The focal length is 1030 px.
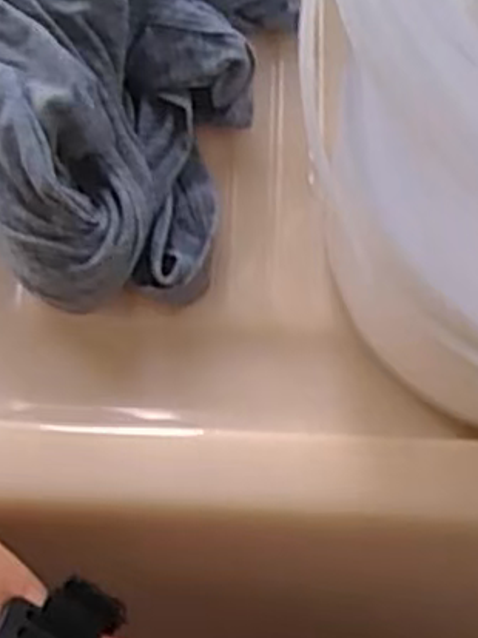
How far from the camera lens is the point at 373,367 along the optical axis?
1.305 feet

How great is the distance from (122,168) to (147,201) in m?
0.017

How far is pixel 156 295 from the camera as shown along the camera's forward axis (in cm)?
39.8

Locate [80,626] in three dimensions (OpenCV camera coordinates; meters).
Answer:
(-0.047, 0.092, 0.306)

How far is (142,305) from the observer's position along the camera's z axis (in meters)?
0.399

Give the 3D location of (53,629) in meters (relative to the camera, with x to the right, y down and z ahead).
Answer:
(-0.055, 0.092, 0.300)

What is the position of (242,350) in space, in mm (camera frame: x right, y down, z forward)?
(1, 13, 404)

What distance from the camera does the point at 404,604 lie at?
426mm

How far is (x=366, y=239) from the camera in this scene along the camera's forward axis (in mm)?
352

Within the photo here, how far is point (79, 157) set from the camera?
0.382 m

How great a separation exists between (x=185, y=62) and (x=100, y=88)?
0.165ft

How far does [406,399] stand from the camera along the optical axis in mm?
389

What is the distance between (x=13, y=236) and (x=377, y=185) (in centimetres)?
13.2

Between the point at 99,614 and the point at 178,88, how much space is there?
219mm

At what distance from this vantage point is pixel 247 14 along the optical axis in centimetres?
46.3

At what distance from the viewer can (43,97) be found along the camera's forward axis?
14.75 inches

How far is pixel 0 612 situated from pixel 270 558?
119 millimetres
